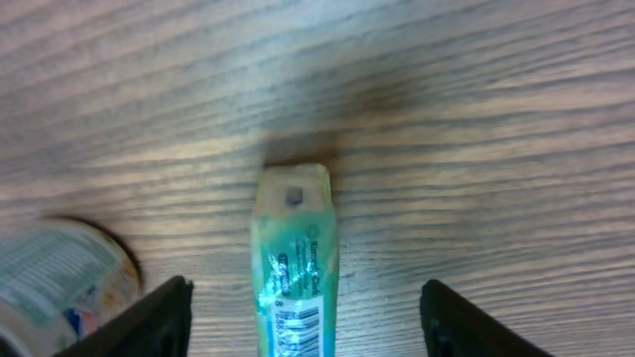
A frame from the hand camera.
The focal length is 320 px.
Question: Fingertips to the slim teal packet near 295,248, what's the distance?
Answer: Roughly 0.7 inches.

